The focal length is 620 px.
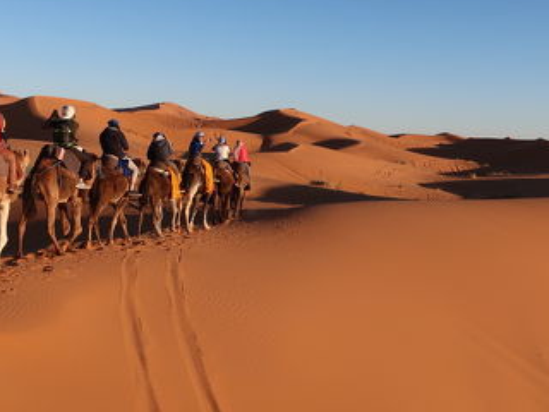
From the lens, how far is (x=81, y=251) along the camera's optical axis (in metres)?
10.9

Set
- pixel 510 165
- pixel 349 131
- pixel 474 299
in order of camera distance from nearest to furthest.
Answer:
pixel 474 299 < pixel 510 165 < pixel 349 131

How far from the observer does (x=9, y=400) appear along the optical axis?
197 inches

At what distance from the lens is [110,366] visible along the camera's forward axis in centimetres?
597

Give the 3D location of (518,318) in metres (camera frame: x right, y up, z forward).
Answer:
(3.29, -1.51, 8.40)

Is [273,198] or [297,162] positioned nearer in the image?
[273,198]

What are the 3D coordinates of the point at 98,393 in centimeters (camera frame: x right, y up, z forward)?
(-153, -163, 543)

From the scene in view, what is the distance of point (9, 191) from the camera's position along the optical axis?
10.2 meters

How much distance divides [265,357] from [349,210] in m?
6.33

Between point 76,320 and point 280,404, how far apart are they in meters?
2.53

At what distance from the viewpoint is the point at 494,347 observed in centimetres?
757

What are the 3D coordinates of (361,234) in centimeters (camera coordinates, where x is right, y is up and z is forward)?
(151, -49, 1076)

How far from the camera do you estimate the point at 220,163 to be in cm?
1520

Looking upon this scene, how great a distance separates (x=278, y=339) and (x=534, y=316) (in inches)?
149

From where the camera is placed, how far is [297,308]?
7796 mm

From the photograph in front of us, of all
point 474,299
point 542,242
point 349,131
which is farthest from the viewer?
point 349,131

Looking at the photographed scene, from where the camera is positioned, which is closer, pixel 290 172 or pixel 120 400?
pixel 120 400

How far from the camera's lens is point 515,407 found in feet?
21.2

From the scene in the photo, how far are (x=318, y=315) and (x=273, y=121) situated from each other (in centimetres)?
5850

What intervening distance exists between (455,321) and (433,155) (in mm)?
49815

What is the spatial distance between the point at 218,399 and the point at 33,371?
1.68 metres

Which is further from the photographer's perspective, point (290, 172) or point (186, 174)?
point (290, 172)

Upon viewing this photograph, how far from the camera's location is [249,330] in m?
7.18
